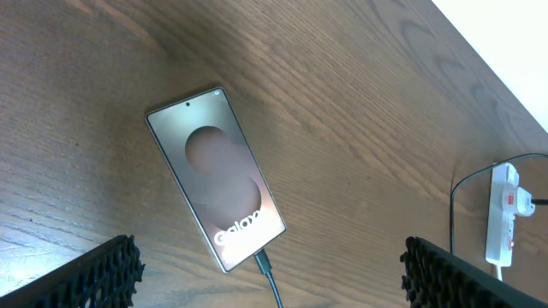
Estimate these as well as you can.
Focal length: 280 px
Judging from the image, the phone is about 16.2 centimeters long.
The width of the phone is 7.6 centimeters.
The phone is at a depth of 25.3 centimeters.
